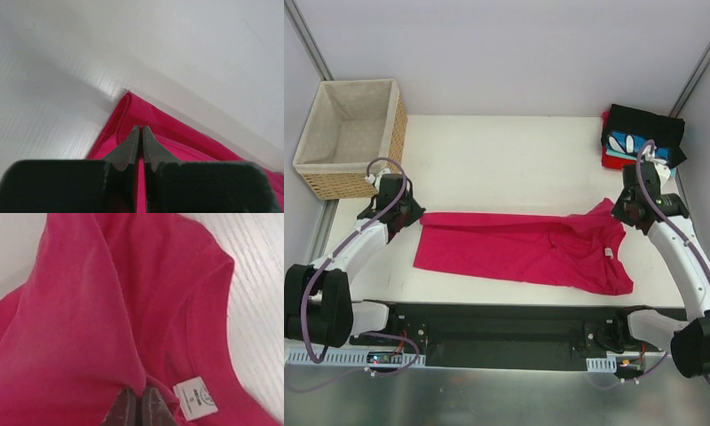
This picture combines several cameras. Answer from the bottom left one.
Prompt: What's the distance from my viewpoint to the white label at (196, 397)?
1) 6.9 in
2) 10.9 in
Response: 2) 10.9 in

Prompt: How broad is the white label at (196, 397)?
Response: 0.8 in

